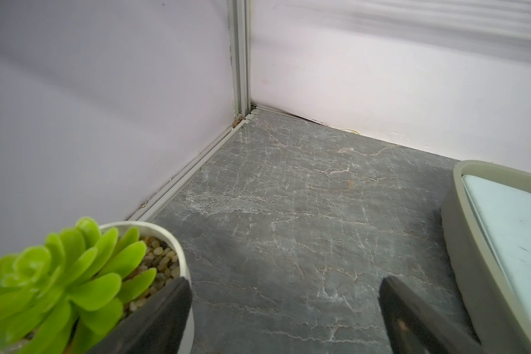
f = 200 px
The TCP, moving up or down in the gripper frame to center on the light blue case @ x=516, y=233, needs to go 4.9 centimetres down.
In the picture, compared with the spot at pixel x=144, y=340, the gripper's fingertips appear higher.
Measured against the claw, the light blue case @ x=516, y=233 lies right.
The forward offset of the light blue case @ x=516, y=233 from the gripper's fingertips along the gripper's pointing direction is 8.7 centimetres.
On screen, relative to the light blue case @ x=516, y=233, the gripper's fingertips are lower.
